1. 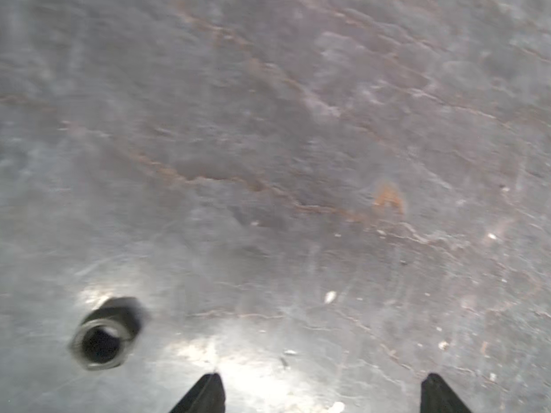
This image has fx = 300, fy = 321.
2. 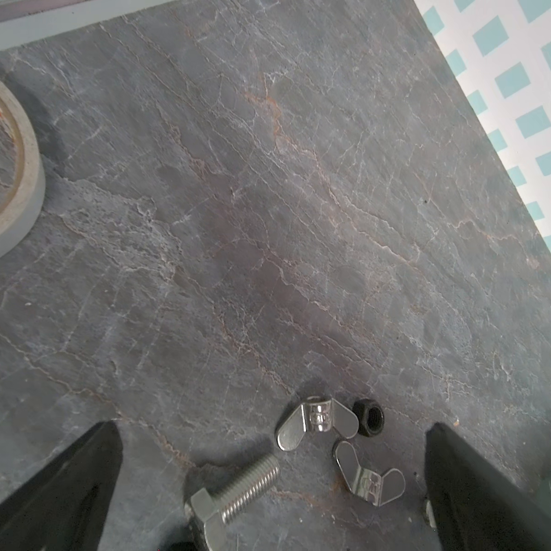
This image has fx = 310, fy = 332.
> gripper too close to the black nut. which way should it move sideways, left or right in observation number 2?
left
